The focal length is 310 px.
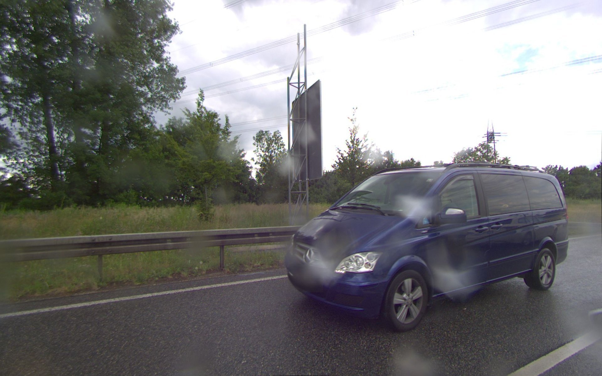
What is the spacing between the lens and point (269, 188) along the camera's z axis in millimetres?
39527

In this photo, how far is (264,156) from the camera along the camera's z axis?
1450 inches

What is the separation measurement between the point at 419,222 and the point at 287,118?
18.7 feet

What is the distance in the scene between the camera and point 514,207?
467cm

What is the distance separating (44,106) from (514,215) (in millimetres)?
33722

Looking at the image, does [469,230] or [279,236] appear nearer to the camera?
[469,230]

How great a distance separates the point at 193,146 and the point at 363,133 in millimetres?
9971

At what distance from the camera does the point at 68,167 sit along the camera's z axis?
23.1 m

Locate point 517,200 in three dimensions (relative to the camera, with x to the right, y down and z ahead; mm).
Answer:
(3170, 146, 4576)

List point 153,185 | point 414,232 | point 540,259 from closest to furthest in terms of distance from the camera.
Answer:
point 414,232
point 540,259
point 153,185

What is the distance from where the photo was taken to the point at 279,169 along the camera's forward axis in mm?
43227

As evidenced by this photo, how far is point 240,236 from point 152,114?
98.8 feet

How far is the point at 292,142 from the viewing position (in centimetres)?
894

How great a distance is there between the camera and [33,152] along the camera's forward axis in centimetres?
2207

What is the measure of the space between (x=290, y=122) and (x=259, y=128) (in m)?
30.9

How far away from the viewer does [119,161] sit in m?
25.8

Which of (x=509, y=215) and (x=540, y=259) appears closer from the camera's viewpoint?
(x=509, y=215)

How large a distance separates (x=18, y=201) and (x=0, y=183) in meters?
3.91

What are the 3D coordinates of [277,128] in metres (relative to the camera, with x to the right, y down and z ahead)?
(-3.36, -7.62, 39.52)

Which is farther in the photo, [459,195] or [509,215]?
[459,195]

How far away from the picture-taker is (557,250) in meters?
5.19

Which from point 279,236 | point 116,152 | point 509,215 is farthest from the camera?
point 116,152

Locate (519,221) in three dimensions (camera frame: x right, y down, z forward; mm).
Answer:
(3231, 441, 4618)
